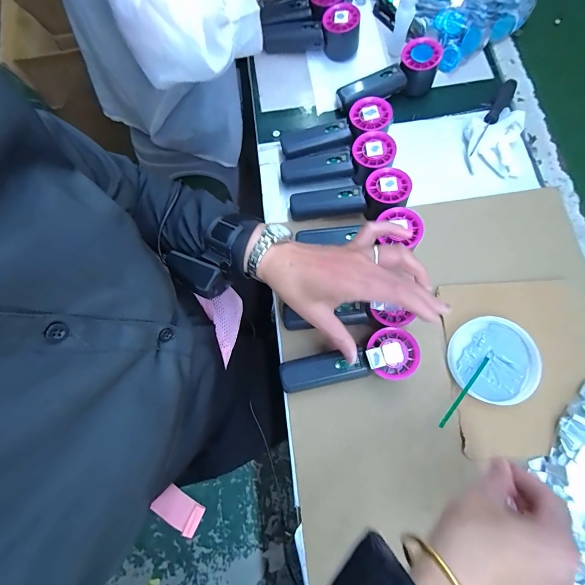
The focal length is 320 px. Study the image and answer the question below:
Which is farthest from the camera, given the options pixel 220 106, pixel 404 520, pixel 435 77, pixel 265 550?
pixel 265 550

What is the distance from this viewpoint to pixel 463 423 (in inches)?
15.34

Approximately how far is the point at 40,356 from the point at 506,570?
317mm

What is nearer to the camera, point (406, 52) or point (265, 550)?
point (406, 52)

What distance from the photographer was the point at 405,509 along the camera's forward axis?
1.222 ft

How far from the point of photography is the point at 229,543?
98.2 centimetres

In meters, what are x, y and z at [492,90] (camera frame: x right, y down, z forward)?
(0.317, -0.321, 0.512)

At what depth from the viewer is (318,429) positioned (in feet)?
1.444

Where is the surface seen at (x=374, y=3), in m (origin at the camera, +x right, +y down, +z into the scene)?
(0.145, -0.511, 0.571)

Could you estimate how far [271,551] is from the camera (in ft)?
3.180

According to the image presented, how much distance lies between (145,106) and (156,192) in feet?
1.337

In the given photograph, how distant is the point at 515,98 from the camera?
0.512 metres

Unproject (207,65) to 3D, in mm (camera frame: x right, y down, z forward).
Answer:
(-110, -292, 415)

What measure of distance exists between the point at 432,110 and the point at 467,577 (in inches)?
22.42

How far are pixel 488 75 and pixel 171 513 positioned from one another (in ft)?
2.521

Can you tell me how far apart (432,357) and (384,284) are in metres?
0.174

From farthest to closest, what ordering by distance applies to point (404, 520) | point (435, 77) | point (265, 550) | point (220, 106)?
point (265, 550) > point (220, 106) > point (435, 77) > point (404, 520)

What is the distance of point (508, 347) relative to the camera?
15.51 inches

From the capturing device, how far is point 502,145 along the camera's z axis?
1.519 ft

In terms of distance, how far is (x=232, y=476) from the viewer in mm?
1026

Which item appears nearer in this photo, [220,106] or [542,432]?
[542,432]

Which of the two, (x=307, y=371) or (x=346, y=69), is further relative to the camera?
(x=346, y=69)

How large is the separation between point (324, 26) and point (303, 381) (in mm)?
532
